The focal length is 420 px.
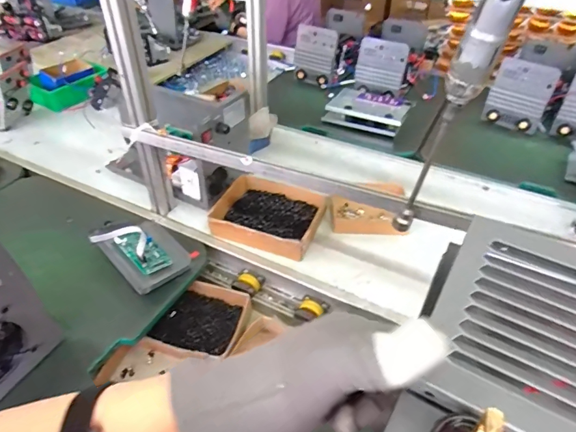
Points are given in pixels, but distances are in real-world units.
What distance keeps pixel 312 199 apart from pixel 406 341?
2.706ft

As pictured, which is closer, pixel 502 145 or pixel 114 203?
pixel 114 203

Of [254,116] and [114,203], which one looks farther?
[254,116]

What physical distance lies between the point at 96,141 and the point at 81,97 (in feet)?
0.775

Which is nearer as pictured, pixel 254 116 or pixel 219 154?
pixel 219 154

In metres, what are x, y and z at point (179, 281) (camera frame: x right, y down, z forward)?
(-0.219, 0.132, 0.846)

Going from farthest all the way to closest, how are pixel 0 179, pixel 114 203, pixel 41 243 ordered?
pixel 0 179 → pixel 114 203 → pixel 41 243

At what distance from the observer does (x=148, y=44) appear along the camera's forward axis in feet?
5.277

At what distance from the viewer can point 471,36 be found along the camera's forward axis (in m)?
0.432

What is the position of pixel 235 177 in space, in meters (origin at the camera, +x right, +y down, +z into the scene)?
(-0.130, -0.095, 1.028)

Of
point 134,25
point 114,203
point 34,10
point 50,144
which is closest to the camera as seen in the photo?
point 134,25

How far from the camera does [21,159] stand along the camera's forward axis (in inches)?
49.08

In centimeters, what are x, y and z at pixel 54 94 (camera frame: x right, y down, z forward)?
(-77.3, -40.4, 136.4)

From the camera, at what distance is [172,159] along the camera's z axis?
0.994 m

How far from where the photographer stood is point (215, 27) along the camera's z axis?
7.441 feet

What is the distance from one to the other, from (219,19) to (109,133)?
1199 mm

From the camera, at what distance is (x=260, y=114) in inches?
46.36

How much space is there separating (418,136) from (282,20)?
0.988 metres

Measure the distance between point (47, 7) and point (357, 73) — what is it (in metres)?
1.755

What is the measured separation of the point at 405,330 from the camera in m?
0.193

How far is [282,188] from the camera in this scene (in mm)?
1028

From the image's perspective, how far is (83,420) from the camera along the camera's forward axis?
0.238 metres

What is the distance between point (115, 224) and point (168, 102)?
0.310 meters
